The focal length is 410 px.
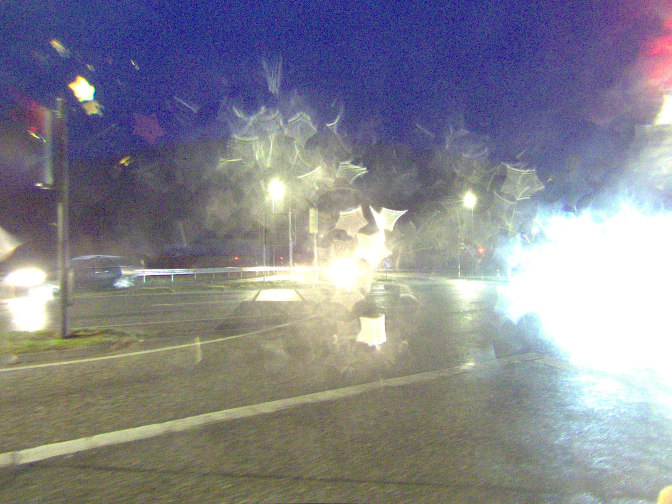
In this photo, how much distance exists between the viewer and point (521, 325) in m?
8.70

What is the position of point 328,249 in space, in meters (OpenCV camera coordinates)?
(-1.15, -0.33, 63.58)

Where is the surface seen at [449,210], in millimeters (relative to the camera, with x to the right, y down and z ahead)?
(9623, -3411, 35512)

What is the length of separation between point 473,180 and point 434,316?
91.9 feet

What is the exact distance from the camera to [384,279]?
25.8m

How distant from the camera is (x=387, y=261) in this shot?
2587cm

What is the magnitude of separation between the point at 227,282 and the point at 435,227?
23.3m

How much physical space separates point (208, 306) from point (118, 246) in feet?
61.9

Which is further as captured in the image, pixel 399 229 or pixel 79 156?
pixel 399 229

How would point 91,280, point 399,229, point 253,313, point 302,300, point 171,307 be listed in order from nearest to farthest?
point 253,313 < point 171,307 < point 302,300 < point 91,280 < point 399,229

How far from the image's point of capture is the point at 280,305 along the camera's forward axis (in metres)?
10.7

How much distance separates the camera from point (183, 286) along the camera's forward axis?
15262 mm

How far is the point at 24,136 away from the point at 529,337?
29.2 ft

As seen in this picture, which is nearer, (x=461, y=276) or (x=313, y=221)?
(x=313, y=221)

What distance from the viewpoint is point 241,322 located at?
8.26 metres

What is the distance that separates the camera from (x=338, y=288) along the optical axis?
15867 mm

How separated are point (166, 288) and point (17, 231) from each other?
1404 cm

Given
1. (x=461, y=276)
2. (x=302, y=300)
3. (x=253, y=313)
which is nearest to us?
(x=253, y=313)

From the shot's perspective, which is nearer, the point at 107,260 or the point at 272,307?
the point at 272,307

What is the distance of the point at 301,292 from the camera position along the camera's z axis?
1396cm

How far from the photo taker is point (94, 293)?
1311cm

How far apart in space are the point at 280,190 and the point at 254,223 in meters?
2.02

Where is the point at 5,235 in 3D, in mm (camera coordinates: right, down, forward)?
(-17374, -823, 21074)
